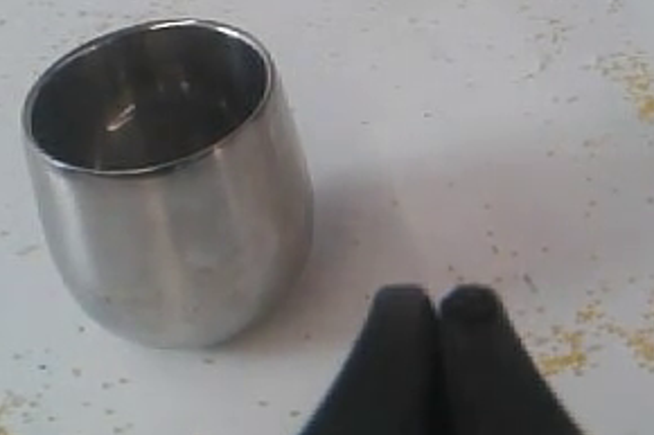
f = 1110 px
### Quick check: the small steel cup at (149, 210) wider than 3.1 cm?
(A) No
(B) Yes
B

